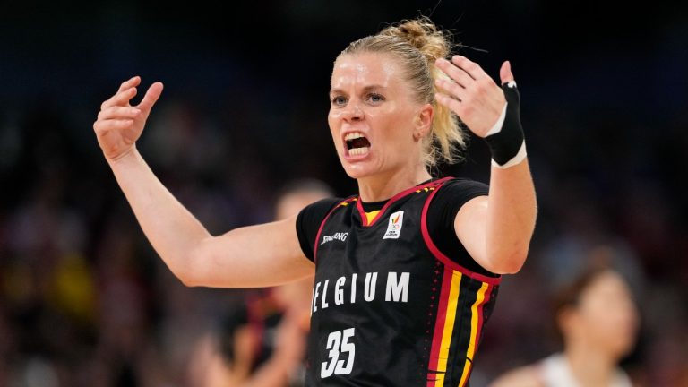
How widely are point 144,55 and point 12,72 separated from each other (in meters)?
1.41

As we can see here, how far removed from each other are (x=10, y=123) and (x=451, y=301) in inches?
526

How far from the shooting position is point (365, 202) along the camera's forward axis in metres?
7.25

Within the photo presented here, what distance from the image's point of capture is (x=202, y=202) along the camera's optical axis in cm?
1925

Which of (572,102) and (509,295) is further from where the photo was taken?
(572,102)

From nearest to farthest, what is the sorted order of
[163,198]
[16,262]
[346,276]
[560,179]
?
1. [346,276]
2. [163,198]
3. [16,262]
4. [560,179]

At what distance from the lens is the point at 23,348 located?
1692cm

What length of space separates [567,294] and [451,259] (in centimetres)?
575

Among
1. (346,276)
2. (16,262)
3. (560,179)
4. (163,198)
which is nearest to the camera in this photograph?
(346,276)

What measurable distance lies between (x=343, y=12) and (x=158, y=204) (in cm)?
1546

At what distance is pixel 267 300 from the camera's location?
44.2ft

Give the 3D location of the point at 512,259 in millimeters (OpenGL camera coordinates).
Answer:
(449, -175, -5797)

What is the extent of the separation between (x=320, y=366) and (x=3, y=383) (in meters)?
9.76

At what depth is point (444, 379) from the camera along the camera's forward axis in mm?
6504

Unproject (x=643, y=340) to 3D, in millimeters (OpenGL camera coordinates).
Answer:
(2565, -1261, -18672)

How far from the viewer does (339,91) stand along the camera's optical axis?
23.2 feet

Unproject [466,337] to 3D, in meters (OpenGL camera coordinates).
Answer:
(0.37, -0.44, -6.63)

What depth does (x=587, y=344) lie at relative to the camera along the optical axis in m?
12.0

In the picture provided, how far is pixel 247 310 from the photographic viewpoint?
44.1 ft

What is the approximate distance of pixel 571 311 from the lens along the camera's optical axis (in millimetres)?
12102

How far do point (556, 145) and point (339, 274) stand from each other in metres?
15.3

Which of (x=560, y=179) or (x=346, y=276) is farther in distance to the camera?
(x=560, y=179)

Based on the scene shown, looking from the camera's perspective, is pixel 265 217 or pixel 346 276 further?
pixel 265 217
